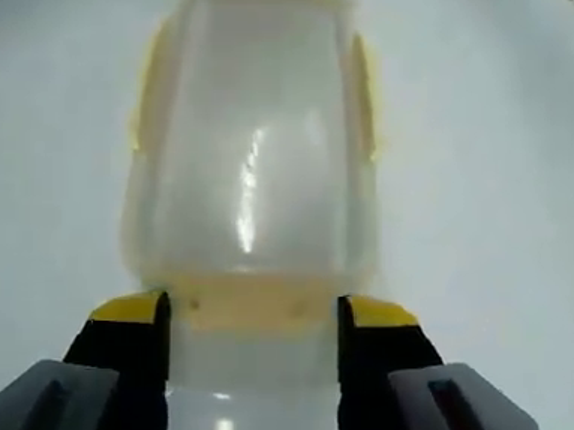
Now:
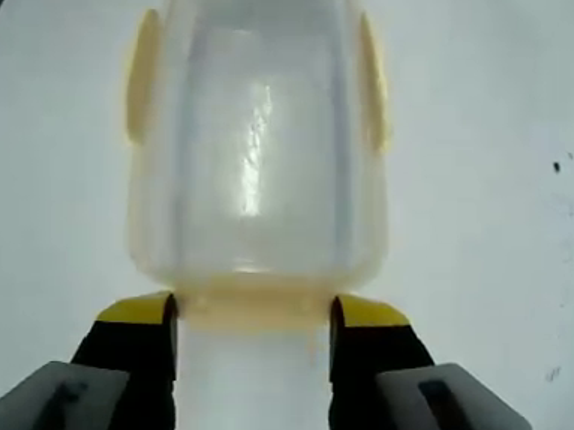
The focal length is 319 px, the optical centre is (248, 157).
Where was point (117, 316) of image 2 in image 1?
on the gripper
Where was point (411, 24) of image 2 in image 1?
[493, 321]
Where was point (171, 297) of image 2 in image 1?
on the gripper
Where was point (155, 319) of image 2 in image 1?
on the gripper
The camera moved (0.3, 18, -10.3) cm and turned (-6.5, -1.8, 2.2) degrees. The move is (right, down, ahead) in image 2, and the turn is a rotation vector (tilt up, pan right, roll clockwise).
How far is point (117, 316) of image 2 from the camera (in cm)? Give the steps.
Match in image 1: it moves with the camera, so can't triangulate
Estimated depth ≈ 8.5 cm
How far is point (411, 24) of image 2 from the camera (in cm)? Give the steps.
Match in image 1: (493, 321)
Lens distortion: too large to triangulate
Estimated depth ≈ 22.4 cm
